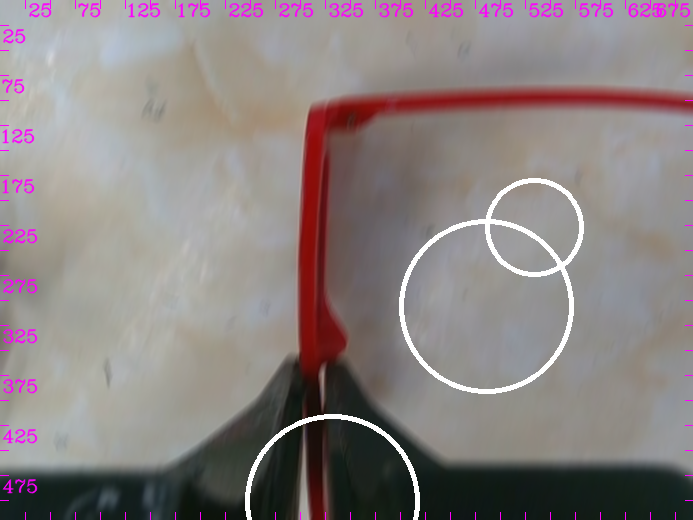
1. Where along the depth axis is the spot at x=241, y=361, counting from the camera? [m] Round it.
0.17
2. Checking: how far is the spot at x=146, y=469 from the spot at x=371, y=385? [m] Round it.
0.08
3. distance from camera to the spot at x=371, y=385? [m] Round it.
0.17
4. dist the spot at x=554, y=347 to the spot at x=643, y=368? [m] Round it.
0.03
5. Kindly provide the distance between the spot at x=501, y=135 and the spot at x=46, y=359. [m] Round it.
0.16
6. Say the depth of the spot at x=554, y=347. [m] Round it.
0.17
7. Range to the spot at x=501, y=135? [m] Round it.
0.16
